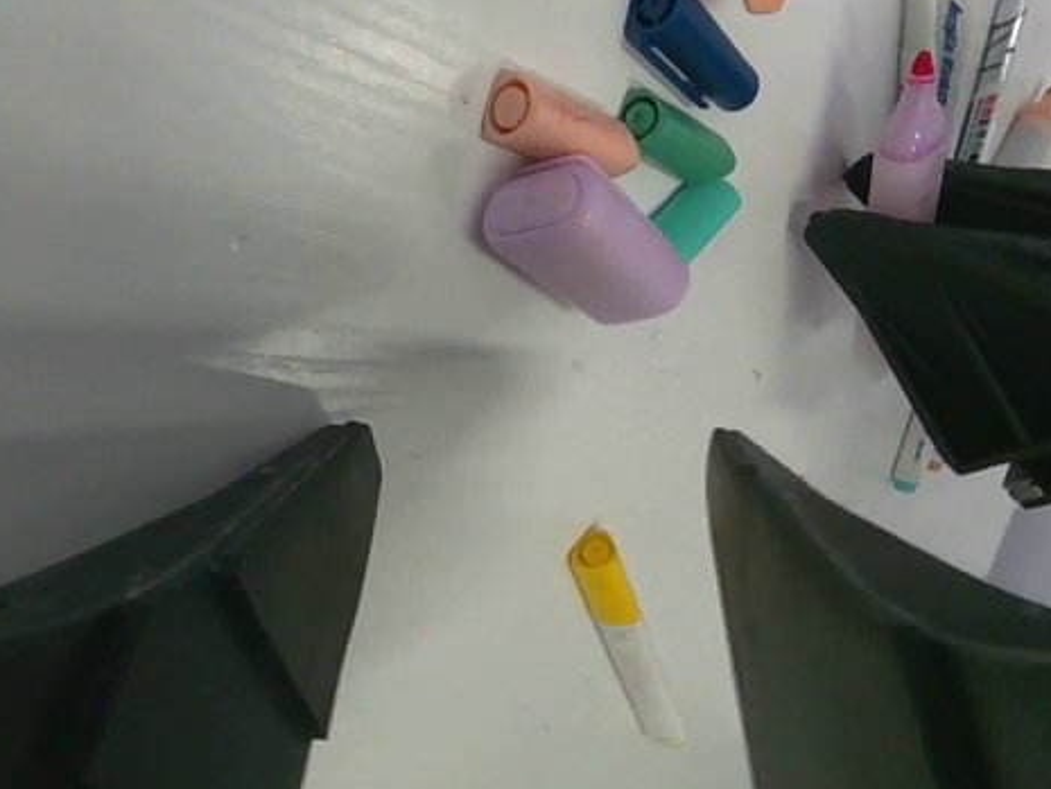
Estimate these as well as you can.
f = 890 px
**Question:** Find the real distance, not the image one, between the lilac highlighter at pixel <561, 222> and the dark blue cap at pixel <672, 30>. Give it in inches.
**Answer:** The lilac highlighter at pixel <561, 222> and the dark blue cap at pixel <672, 30> are 1.8 in apart.

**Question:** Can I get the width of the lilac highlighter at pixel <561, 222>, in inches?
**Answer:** Width-wise, the lilac highlighter at pixel <561, 222> comes in at 0.9 in.

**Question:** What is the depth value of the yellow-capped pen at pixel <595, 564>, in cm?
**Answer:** From the viewpoint of this photo, the yellow-capped pen at pixel <595, 564> is 21.9 cm away.

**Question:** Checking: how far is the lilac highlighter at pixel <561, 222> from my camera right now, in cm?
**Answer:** The distance from the camera to the lilac highlighter at pixel <561, 222> is 14.5 cm.

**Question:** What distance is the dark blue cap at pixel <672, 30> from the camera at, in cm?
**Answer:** The dark blue cap at pixel <672, 30> is at a depth of 16.3 cm.

